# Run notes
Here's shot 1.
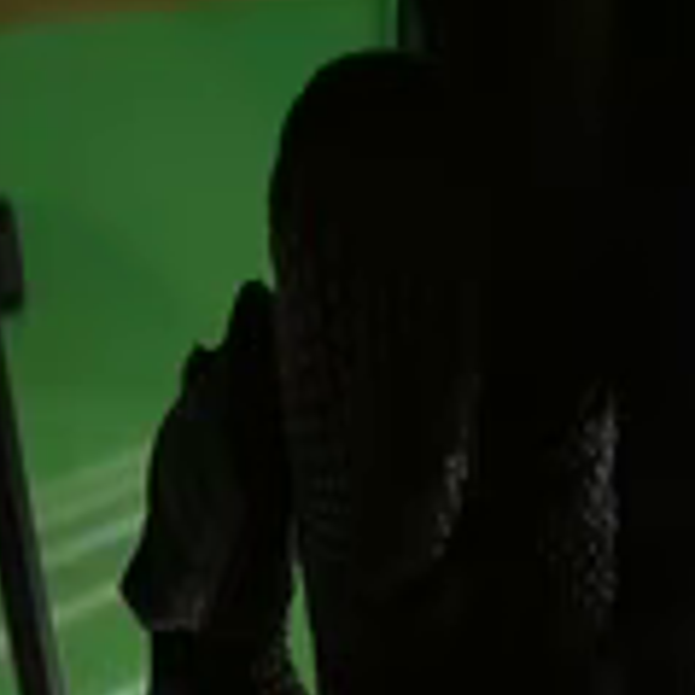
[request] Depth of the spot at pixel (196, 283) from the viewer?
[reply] 113.4 centimetres.
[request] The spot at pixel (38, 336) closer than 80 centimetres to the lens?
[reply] Nope.
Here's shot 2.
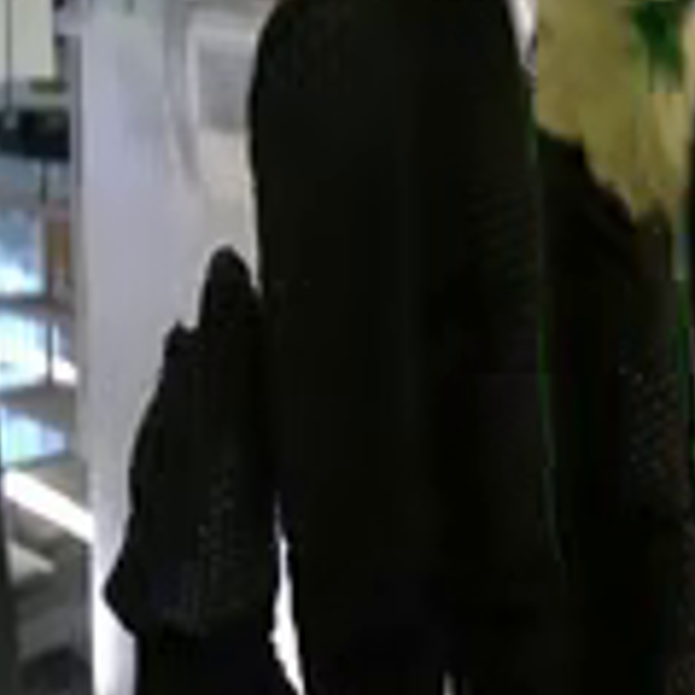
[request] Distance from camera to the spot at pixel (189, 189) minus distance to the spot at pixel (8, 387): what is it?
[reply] -176.2 centimetres.
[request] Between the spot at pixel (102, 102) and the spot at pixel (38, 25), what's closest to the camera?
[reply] The spot at pixel (38, 25).
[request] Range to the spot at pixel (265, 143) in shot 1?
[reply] 117.5 centimetres.
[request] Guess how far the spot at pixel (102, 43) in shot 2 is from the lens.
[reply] 308.3 centimetres.
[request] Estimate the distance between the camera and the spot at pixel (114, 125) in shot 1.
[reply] 109.7 centimetres.
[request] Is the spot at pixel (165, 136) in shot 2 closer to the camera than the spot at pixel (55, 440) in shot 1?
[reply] Nope.
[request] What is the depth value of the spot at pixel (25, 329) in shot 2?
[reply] 447.2 centimetres.
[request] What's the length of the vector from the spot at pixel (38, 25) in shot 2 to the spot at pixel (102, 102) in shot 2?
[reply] 107.4 centimetres.
